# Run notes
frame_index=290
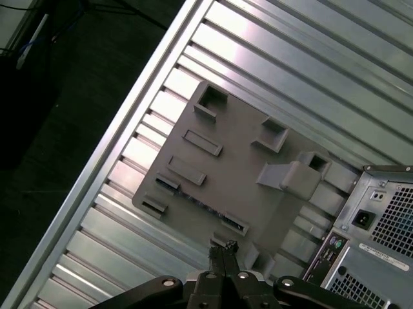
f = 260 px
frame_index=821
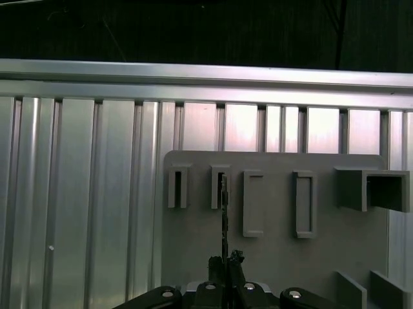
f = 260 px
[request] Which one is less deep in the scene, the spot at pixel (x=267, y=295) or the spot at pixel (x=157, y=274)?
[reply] The spot at pixel (x=267, y=295).
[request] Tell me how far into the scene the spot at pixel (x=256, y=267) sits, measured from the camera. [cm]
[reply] 23.3 cm.
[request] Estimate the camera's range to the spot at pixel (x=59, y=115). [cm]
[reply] 24.7 cm.
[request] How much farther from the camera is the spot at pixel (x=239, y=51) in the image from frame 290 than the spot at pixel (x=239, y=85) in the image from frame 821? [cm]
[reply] 13.2 cm.
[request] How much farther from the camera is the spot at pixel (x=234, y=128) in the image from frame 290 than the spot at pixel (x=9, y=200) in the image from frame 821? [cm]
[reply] 12.6 cm.
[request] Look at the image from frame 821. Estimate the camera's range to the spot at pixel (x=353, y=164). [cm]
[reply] 23.8 cm.
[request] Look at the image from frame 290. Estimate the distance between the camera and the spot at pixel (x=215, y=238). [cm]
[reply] 34.3 cm.
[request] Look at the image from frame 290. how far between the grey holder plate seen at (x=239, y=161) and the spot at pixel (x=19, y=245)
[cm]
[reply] 126.5 cm.
